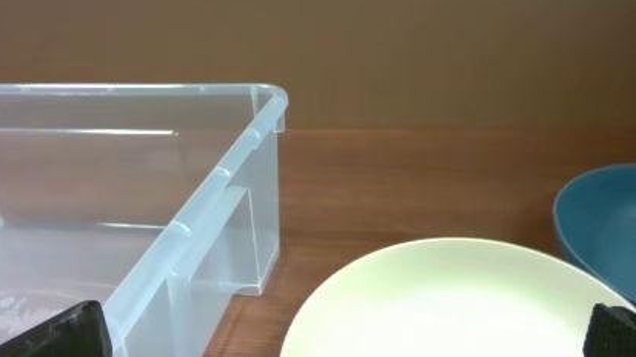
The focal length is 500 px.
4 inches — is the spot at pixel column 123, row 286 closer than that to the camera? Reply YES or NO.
NO
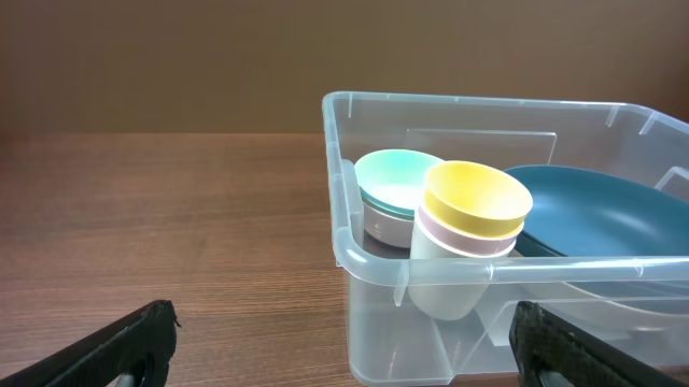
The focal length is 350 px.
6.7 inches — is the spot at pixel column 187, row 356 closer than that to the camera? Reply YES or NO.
NO
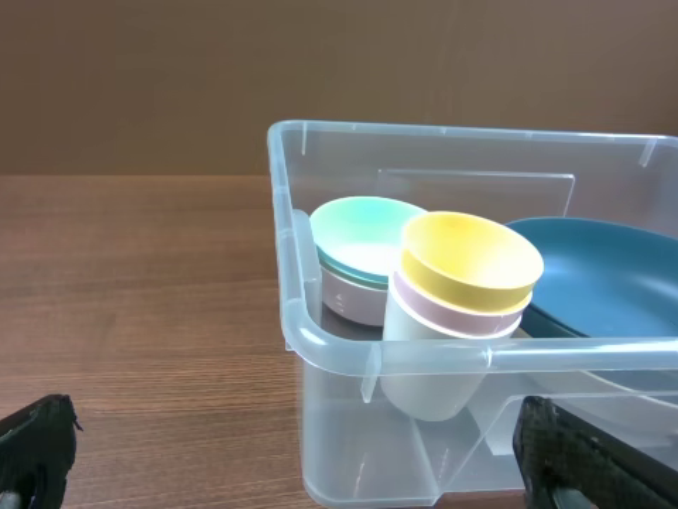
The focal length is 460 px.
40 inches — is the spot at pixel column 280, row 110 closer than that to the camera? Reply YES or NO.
YES
